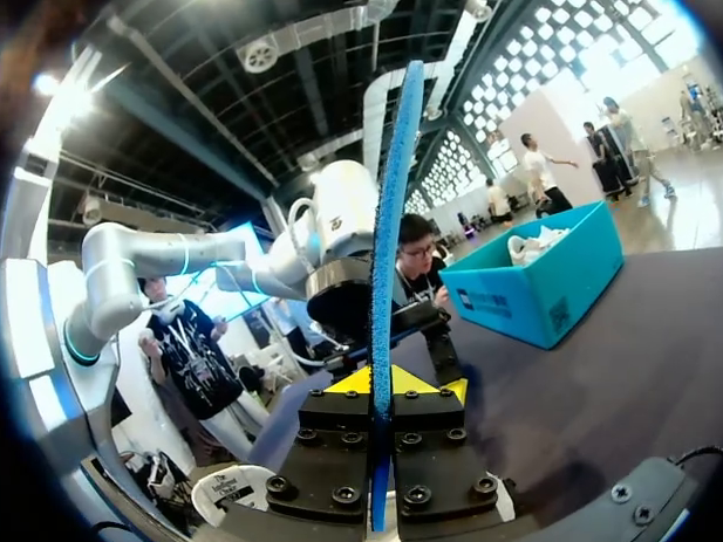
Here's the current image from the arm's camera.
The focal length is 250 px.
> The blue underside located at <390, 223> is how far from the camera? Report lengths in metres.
approximately 0.08 meters
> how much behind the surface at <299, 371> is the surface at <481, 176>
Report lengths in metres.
approximately 2.39 meters
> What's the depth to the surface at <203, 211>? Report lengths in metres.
approximately 5.74 meters
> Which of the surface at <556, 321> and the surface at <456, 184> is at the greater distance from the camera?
the surface at <456, 184>
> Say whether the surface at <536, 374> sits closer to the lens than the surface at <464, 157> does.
yes
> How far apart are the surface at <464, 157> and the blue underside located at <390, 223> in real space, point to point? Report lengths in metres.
approximately 8.11 meters
